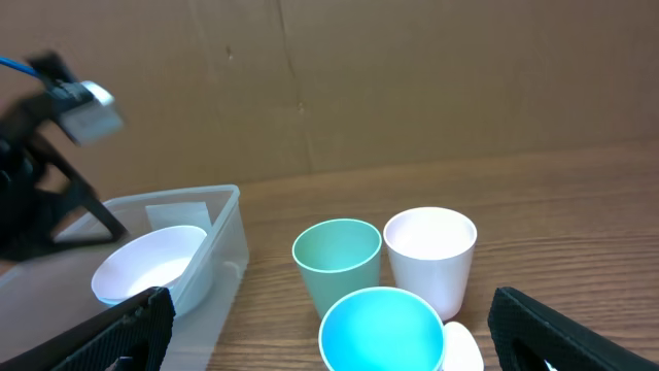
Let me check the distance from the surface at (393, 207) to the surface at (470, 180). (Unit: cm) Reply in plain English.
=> Close to 13.6cm.
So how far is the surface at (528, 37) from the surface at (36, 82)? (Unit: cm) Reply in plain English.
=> It comes to 84.0cm.
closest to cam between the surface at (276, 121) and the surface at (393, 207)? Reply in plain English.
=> The surface at (393, 207), by the look of it.
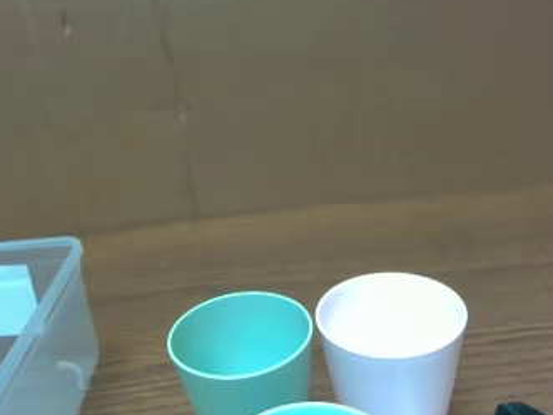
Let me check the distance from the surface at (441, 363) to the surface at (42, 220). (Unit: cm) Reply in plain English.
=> Close to 51.9cm.
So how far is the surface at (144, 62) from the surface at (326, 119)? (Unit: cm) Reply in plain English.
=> It comes to 20.0cm.
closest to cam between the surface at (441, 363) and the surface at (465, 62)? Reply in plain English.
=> The surface at (441, 363), by the look of it.
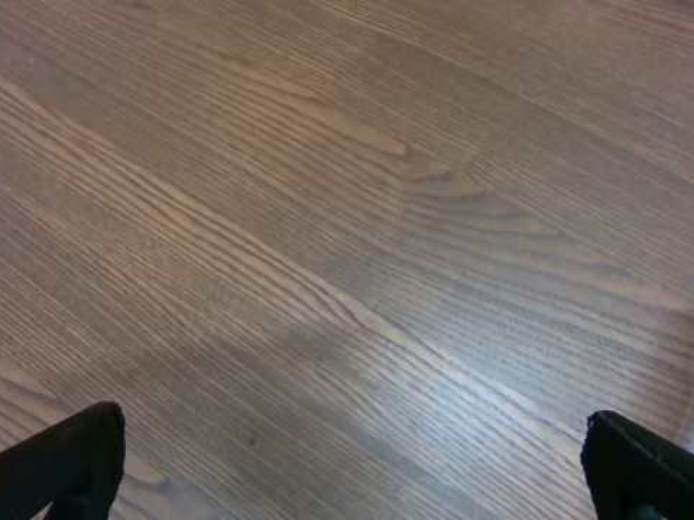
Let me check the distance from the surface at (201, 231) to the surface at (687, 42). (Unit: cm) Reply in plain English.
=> Close to 42.8cm.
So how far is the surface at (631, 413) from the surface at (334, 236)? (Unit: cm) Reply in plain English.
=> It comes to 23.2cm.
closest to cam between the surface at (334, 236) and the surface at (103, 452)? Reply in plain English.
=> The surface at (103, 452), by the look of it.
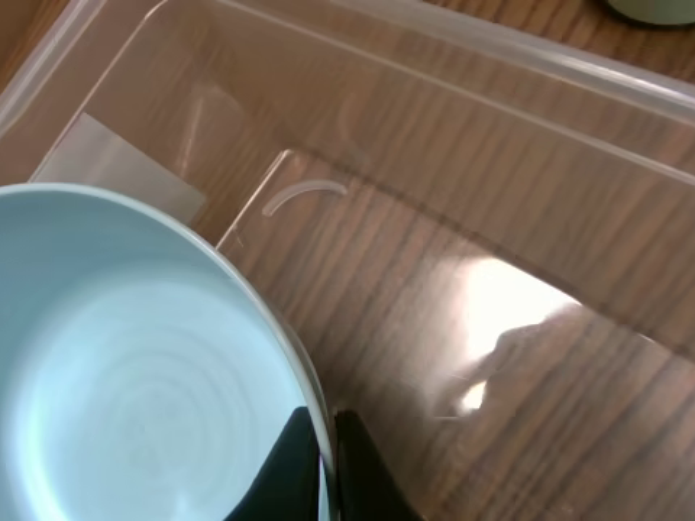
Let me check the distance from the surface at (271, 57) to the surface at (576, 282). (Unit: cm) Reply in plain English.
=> Close to 17.0cm.
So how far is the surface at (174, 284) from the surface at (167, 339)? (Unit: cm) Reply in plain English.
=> It comes to 1.5cm.
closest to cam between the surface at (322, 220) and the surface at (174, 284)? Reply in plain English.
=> The surface at (174, 284), by the look of it.
